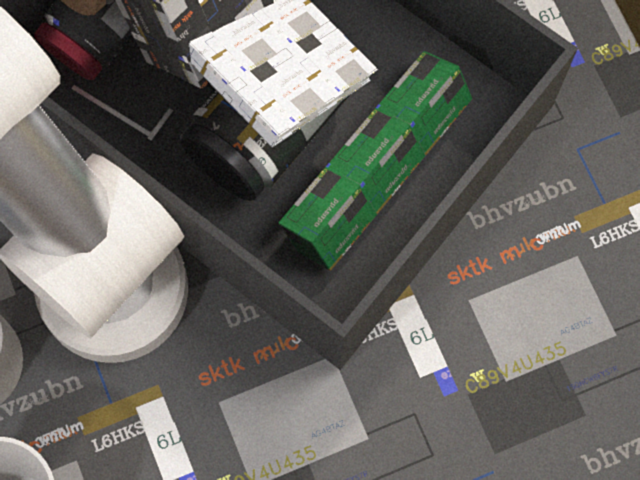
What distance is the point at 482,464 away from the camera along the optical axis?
112.9 cm

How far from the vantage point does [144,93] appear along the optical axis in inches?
47.94

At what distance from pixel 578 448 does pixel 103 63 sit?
1.675 feet

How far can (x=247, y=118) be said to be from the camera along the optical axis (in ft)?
3.493

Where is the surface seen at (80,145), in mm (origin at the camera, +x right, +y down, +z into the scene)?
(-192, -76, 1120)

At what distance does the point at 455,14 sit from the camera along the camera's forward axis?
46.73 inches

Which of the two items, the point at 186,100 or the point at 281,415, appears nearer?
the point at 281,415

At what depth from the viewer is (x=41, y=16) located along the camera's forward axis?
1213mm

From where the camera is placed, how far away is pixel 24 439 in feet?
3.713

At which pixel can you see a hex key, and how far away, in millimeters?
(123, 118), 1204 millimeters

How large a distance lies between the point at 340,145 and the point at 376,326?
162 millimetres

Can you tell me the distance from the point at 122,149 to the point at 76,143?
8.2 cm

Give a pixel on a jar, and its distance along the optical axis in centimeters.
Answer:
(84, 37), 116.3 centimeters

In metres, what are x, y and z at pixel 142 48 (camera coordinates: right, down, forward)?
(-0.142, -0.153, 1.116)

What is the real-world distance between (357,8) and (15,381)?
1.442 feet

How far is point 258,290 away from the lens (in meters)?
1.110

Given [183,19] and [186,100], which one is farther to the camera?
[186,100]

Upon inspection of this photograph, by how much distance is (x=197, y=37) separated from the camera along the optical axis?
42.09 inches
